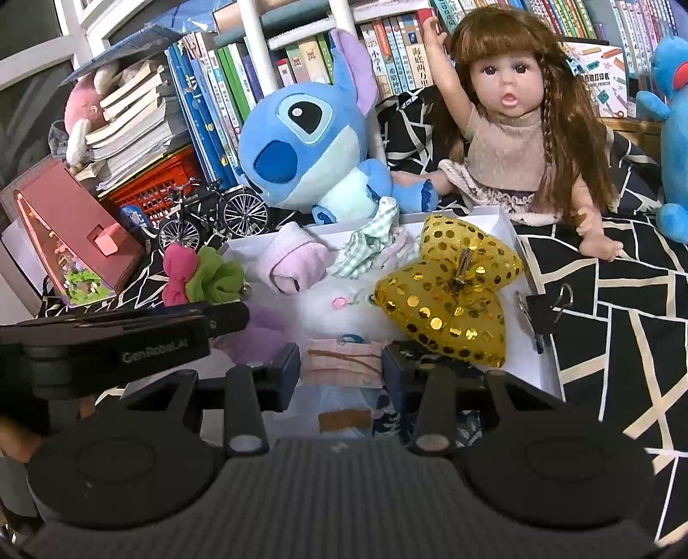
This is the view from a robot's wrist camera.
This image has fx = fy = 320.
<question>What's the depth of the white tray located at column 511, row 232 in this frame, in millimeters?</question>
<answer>Roughly 241 mm.</answer>
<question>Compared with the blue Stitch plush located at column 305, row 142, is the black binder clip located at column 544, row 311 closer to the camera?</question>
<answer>yes</answer>
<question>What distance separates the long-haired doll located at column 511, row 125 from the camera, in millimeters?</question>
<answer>I'd say 240 mm.</answer>
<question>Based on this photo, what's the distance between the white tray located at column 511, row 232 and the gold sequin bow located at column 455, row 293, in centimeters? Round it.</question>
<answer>It's about 11 cm.</answer>
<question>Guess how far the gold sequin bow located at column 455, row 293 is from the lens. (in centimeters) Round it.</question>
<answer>Roughly 17 cm from the viewpoint.</answer>
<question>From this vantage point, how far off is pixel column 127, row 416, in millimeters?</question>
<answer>61 mm from the camera.</answer>
